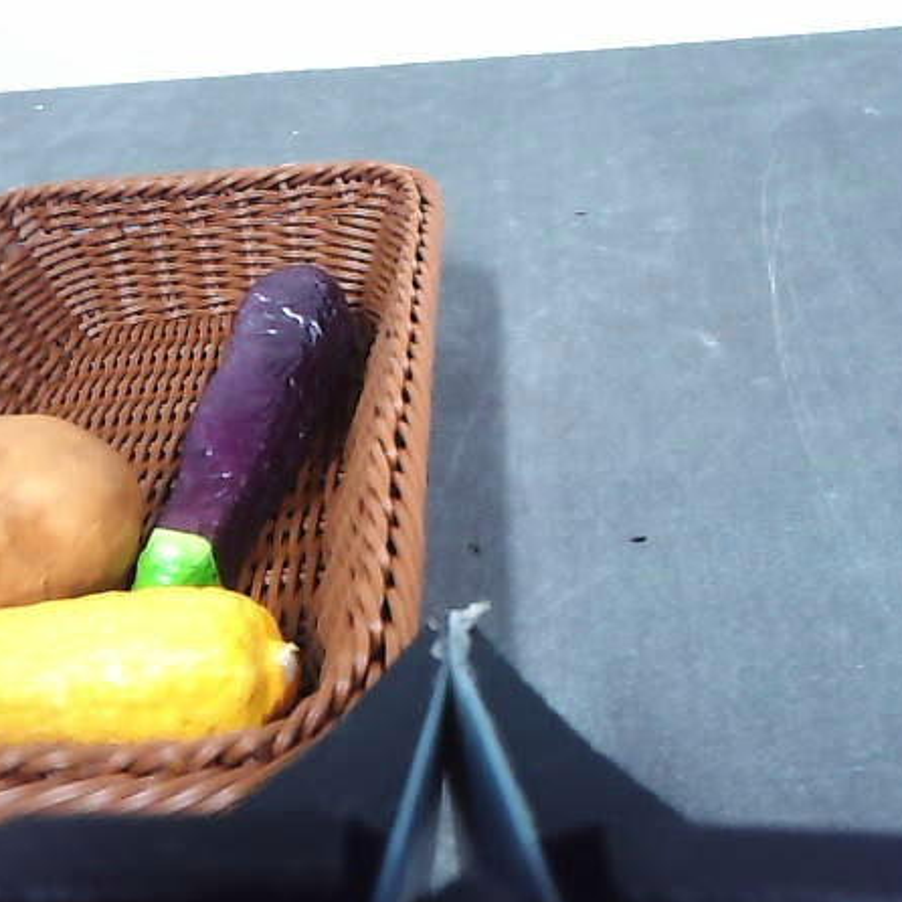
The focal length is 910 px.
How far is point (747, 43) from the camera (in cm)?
65.7
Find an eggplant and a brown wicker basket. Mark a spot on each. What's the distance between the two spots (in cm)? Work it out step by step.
Eggplant: pixel (276, 389), depth ≈ 28.7 cm
Brown wicker basket: pixel (77, 300), depth ≈ 38.9 cm
Gap in the image plane ≈ 11.4 cm
Depth gap = 38.9 − 28.7 = 10.2 cm
Straight-line distance = √(gap in the image plane² + depth gap²) = √(11.4² + 10.2²) = 15.3 cm
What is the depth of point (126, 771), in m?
0.17
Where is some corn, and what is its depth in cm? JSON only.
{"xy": [168, 662], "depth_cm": 20.0}
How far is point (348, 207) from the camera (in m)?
0.37
